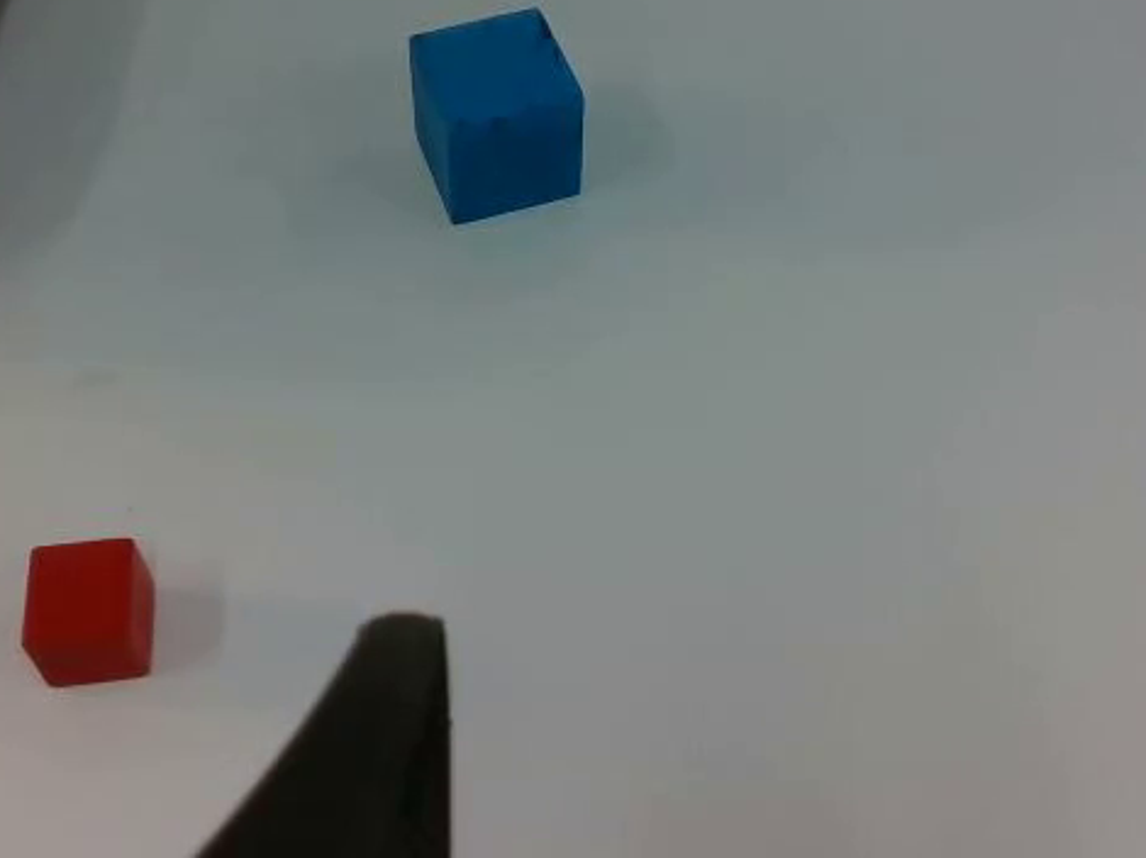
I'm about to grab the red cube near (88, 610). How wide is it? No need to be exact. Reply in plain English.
The red cube near (88, 610) is roughly 4 centimetres across.
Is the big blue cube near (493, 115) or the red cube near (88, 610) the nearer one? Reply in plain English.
Checking the big blue cube near (493, 115) against the red cube near (88, 610), the one with less depth is the red cube.
